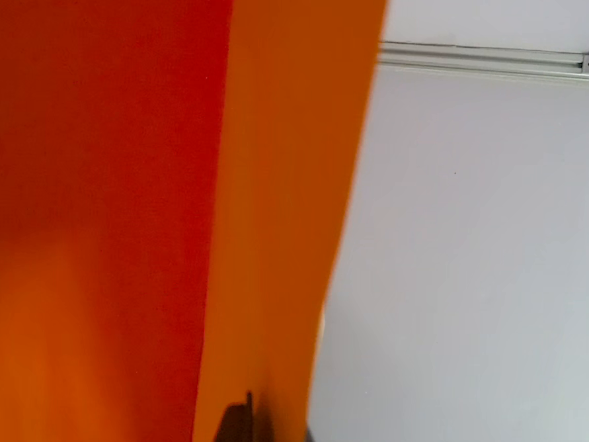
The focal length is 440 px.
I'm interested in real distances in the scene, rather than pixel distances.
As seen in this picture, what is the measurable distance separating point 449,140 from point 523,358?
0.336 metres

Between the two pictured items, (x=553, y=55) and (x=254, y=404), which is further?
(x=553, y=55)

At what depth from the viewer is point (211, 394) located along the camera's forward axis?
12.8 cm

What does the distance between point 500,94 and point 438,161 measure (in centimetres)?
14.1

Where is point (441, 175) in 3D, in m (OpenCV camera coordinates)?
(0.242, -0.076, 0.773)

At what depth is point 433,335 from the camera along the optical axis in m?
0.772

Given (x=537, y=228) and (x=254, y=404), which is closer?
(x=254, y=404)

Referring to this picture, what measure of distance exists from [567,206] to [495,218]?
0.334 feet

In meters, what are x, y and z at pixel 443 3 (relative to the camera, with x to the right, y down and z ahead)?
(0.212, -0.293, 0.636)

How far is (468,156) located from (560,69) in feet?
0.587

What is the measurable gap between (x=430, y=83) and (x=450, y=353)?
1.377ft

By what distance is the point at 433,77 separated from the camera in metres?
0.777

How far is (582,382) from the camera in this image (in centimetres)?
72.7

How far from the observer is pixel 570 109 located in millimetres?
731

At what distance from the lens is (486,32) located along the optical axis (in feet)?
2.287

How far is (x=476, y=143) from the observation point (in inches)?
30.05

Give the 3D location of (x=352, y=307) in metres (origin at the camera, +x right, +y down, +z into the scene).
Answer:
(0.095, 0.134, 0.800)

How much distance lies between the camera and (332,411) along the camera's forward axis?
80.7 centimetres

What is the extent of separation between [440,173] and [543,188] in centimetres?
15.2

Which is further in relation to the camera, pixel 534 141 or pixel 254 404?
pixel 534 141

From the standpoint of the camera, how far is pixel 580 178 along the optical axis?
72.9 cm
